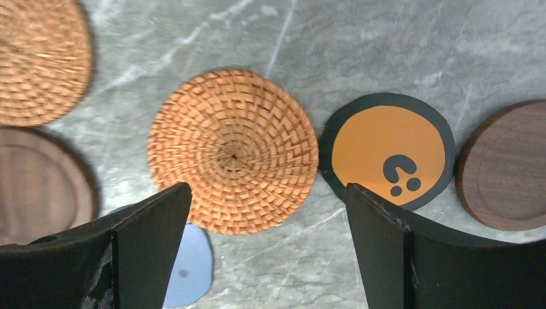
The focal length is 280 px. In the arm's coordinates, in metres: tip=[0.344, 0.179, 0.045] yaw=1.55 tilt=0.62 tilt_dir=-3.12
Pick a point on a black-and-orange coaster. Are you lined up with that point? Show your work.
Black-and-orange coaster: at (387, 143)
Spot straight below the gripper: (270, 170)
Gap right in the image ~ 0.075 m
Gap up in the image ~ 0.018 m
Image right, in the arm's axes = (cos(yaw), sin(yaw)) = (cos(1.55), sin(1.55)) = (0.021, 1.000)
Image up, in the arm's axes = (-sin(yaw), cos(yaw)) = (-1.000, 0.021)
Move = gap right * image right + gap up * image up = 0.075 * (0.021, 1.000) + 0.018 * (-1.000, 0.021) = (-0.016, 0.075) m
Target = tip + move = (0.344, 0.179) + (-0.016, 0.075) = (0.328, 0.254) m
Length of the move = sqrt((-0.016)**2 + 0.075**2) = 0.077 m
Lined up (within 0.02 m)? 0.077 >= 0.02, so no
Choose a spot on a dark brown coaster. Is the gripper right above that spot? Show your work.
Dark brown coaster: at (501, 170)
Spot straight below the gripper: (270, 170)
Gap right in the image ~ 0.150 m
Gap up in the image ~ 0.000 m
Image right, in the arm's axes = (cos(yaw), sin(yaw)) = (cos(1.55), sin(1.55)) = (0.021, 1.000)
Image up, in the arm's axes = (-sin(yaw), cos(yaw)) = (-1.000, 0.021)
Move = gap right * image right + gap up * image up = 0.150 * (0.021, 1.000) + 0.000 * (-1.000, 0.021) = (0.003, 0.150) m
Target = tip + move = (0.344, 0.179) + (0.003, 0.150) = (0.347, 0.329) m
Length of the move = sqrt(0.003**2 + 0.150**2) = 0.150 m
Lined up (within 0.02 m)? 0.150 >= 0.02, so no
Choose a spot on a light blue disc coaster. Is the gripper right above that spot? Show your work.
Light blue disc coaster: at (190, 281)
Spot straight below the gripper: (270, 170)
Gap right in the image ~ -0.060 m
Gap up in the image ~ -0.089 m
Image right, in the arm's axes = (cos(yaw), sin(yaw)) = (cos(1.55), sin(1.55)) = (0.021, 1.000)
Image up, in the arm's axes = (-sin(yaw), cos(yaw)) = (-1.000, 0.021)
Move = gap right * image right + gap up * image up = -0.060 * (0.021, 1.000) + (-0.089) * (-1.000, 0.021) = (0.088, -0.062) m
Target = tip + move = (0.344, 0.179) + (0.088, -0.062) = (0.432, 0.117) m
Length of the move = sqrt(0.088**2 + (-0.062)**2) = 0.108 m
Lined up (within 0.02 m)? 0.108 >= 0.02, so no
